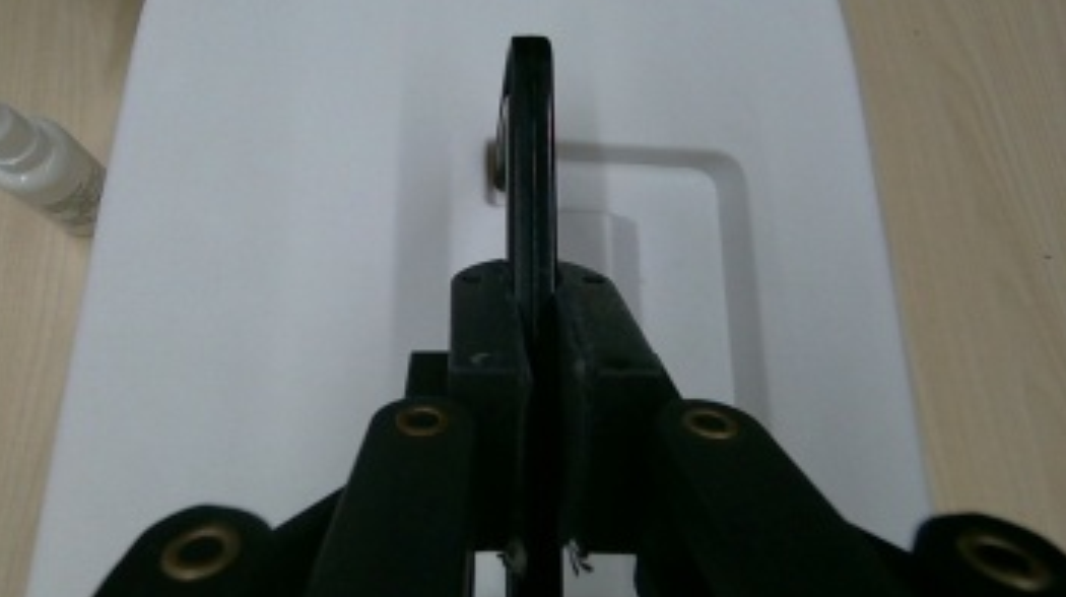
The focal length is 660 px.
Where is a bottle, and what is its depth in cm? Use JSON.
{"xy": [35, 162], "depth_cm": 23.2}
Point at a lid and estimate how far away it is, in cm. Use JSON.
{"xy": [272, 205], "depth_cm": 14.8}
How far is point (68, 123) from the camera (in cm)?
29.8
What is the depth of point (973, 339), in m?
0.306
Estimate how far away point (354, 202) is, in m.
0.150
